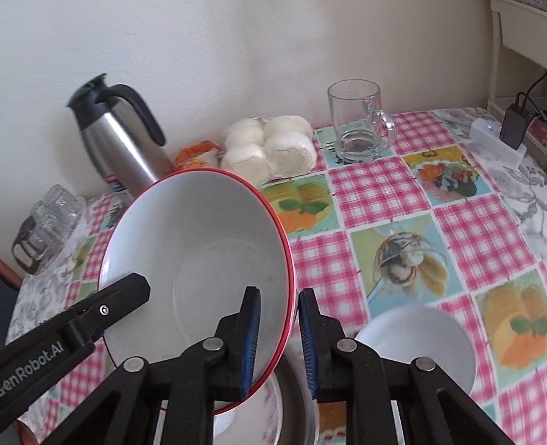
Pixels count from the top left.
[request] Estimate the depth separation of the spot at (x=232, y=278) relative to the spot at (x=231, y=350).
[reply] 7.8 cm
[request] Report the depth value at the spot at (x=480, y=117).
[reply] 39.0 cm
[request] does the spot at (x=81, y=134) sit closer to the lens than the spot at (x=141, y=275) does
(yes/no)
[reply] No
